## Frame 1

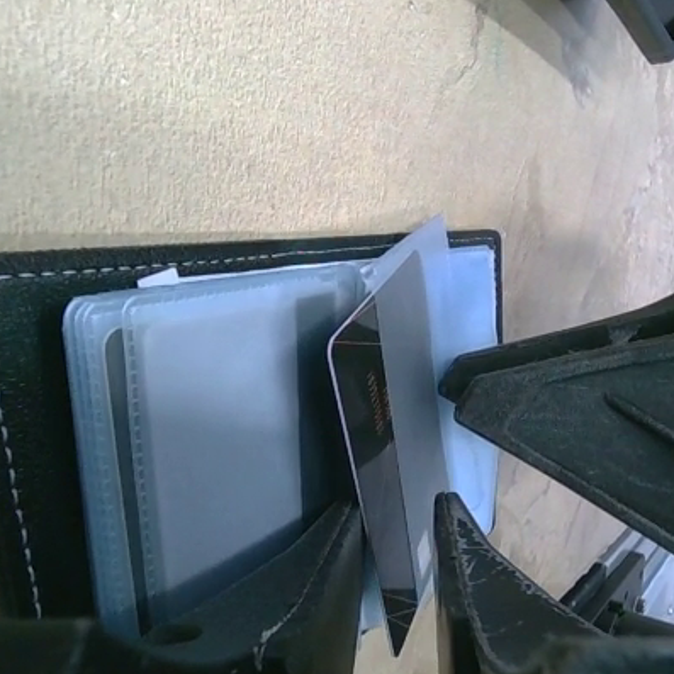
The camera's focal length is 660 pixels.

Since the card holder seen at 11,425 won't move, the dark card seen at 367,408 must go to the left in the image to meet it.
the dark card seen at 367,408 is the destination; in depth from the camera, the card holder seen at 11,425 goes farther
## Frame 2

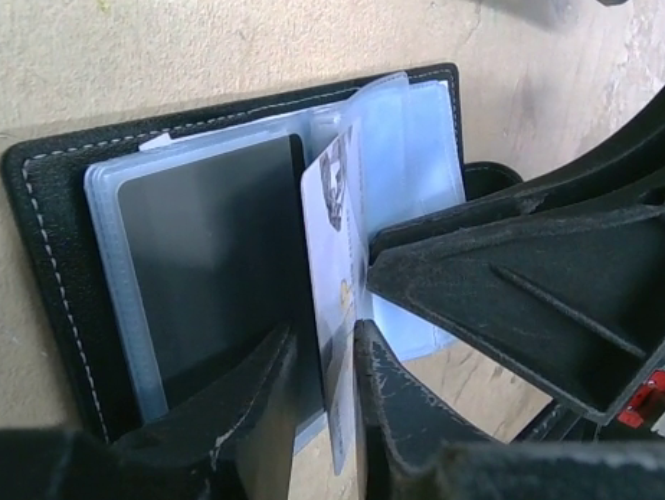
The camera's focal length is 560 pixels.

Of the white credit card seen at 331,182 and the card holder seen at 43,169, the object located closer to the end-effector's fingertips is the white credit card.
